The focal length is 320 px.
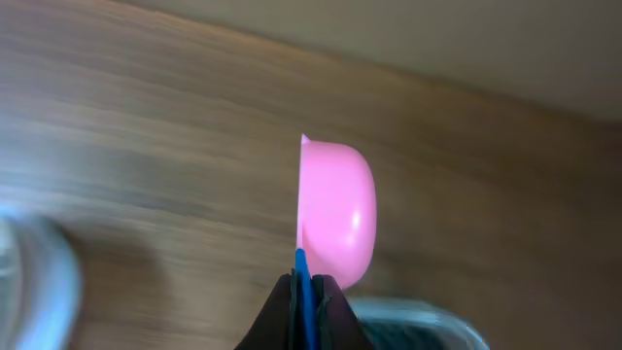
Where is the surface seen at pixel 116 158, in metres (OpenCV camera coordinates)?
(-0.185, -0.015, 0.303)

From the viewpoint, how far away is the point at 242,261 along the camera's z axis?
0.298 metres

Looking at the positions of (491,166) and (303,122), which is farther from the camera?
(491,166)

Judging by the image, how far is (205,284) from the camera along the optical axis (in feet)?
0.933

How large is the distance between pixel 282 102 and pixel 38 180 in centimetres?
24.5

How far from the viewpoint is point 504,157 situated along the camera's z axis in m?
0.407

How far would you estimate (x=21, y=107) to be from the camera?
11.78 inches

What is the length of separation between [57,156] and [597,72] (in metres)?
0.595

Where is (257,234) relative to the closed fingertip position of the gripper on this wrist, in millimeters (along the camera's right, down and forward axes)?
(-49, 24, 214)

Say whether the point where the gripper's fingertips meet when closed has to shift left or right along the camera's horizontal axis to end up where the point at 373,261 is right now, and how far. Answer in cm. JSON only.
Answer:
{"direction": "right", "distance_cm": 6.8}

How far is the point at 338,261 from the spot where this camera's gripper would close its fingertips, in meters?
0.029

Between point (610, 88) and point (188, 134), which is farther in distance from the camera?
point (610, 88)

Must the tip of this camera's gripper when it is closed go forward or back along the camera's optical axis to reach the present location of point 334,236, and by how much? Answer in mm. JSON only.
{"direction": "forward", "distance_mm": 27}

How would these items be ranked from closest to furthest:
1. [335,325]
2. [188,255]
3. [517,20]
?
[335,325] < [188,255] < [517,20]

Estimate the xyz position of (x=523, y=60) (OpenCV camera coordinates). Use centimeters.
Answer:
(25.6, -13.5, 37.1)

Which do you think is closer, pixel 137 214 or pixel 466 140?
pixel 137 214

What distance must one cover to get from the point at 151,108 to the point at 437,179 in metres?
0.330

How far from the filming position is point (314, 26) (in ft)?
1.194

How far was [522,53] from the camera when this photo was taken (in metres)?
0.362

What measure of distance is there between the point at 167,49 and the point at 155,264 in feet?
0.769

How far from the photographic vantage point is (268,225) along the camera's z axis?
0.314m

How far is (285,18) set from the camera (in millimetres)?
359

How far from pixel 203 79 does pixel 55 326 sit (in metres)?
0.258

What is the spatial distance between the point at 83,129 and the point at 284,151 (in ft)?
0.651

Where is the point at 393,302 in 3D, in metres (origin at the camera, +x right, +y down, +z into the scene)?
(0.086, 0.129, 0.315)

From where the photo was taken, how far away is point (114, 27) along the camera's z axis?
347 millimetres

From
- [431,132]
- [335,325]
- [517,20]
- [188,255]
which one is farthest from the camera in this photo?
[431,132]
